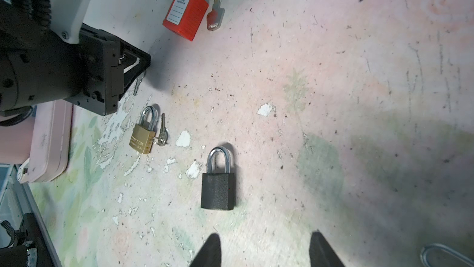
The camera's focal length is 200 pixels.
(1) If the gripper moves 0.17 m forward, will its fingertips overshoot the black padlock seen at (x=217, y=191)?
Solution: yep
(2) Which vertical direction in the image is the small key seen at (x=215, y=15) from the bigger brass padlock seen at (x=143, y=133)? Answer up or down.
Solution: up
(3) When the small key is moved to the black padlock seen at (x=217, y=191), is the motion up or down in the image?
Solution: down
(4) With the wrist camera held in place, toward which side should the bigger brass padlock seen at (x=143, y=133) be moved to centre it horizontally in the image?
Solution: right
